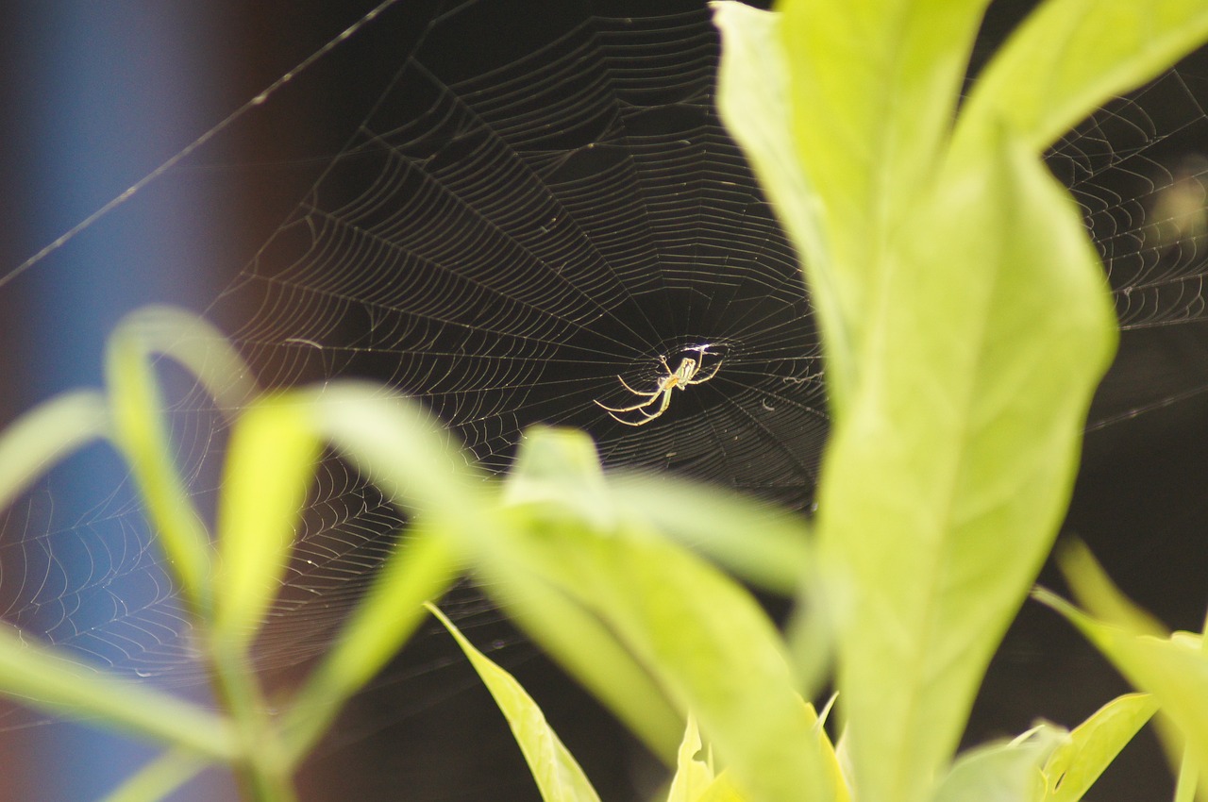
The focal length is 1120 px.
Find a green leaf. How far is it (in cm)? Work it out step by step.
Position in the image: (156, 444)
Endpoints: (127, 317), (194, 609)
Size in the image = √((194 − 127)² + (609 − 317)²) = 300 px
Real size ≈ 5.5 cm
Distance = focal length × real size ÷ size in the image = 1120 × 5.5 ÷ 300 = 20.5 cm
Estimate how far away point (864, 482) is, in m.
0.143
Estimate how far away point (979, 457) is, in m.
0.140
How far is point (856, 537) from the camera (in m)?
0.145
